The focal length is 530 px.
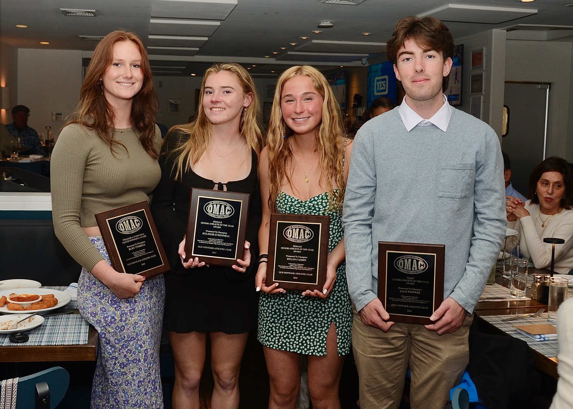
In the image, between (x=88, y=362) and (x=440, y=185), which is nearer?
(x=440, y=185)

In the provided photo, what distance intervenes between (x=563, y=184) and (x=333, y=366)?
221 centimetres

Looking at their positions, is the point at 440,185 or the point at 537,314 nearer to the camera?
the point at 440,185

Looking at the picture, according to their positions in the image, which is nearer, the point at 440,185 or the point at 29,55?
the point at 440,185

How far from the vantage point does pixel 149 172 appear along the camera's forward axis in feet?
6.54

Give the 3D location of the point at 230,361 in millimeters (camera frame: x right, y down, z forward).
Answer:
(-226, 639, 2162)

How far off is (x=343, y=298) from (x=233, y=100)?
887 millimetres

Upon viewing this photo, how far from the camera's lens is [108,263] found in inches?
73.8

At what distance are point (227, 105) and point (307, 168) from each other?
402 millimetres

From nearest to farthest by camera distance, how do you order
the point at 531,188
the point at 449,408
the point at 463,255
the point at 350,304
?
the point at 449,408
the point at 463,255
the point at 350,304
the point at 531,188

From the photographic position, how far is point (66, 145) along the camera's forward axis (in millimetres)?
1798

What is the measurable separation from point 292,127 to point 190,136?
441mm

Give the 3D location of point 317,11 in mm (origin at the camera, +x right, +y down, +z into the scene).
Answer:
(373, -2339, 6457)

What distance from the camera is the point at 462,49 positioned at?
8.44 meters

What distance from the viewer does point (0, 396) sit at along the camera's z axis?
1265 millimetres

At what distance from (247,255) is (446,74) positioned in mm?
974

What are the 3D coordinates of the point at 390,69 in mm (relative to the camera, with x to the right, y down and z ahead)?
(1950, -2526, 9977)

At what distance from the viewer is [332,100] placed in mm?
2096

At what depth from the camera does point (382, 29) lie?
7.79 m

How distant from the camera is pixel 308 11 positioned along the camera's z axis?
644 centimetres

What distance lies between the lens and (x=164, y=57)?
11.9m

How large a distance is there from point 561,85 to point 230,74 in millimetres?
8505

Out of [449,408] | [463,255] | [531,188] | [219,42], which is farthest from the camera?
[219,42]
